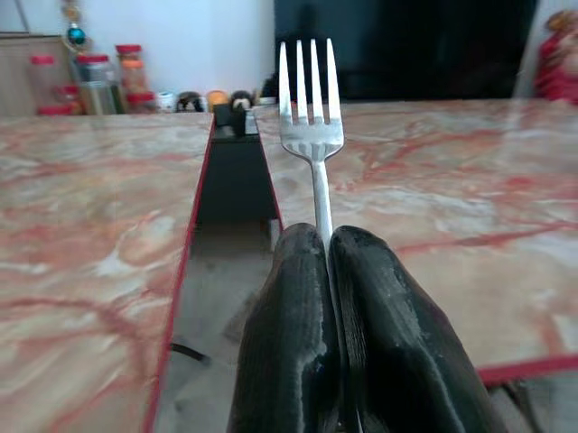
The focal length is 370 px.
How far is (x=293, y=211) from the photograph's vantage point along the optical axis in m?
0.400

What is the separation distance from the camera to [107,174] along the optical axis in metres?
0.514

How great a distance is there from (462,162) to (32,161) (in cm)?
65.7

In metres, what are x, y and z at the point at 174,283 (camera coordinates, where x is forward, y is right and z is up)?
(0.285, -0.089, -0.055)

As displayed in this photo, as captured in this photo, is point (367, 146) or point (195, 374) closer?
point (367, 146)

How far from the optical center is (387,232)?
13.65 inches

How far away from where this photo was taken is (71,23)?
4.668 ft

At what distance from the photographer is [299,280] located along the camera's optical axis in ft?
0.223

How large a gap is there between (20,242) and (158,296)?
0.186 meters

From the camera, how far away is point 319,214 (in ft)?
0.364

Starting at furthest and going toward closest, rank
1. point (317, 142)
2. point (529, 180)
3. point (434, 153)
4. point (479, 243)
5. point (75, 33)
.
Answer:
point (75, 33) → point (434, 153) → point (529, 180) → point (479, 243) → point (317, 142)

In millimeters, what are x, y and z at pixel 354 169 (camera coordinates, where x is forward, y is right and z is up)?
(500, 91, 61)

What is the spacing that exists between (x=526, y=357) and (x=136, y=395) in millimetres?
226

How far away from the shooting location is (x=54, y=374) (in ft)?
0.700

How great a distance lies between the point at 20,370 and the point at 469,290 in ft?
0.988

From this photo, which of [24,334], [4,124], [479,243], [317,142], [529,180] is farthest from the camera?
[4,124]

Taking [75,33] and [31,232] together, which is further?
[75,33]

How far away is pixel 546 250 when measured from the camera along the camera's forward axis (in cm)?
31.2

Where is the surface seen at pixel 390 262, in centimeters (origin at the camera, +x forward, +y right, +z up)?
(7.3, 2.1, -1.0)

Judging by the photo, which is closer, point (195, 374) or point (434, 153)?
point (434, 153)

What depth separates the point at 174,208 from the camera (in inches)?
15.90

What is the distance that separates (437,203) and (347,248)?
13.82 inches

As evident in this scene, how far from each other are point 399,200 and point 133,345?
0.301 metres
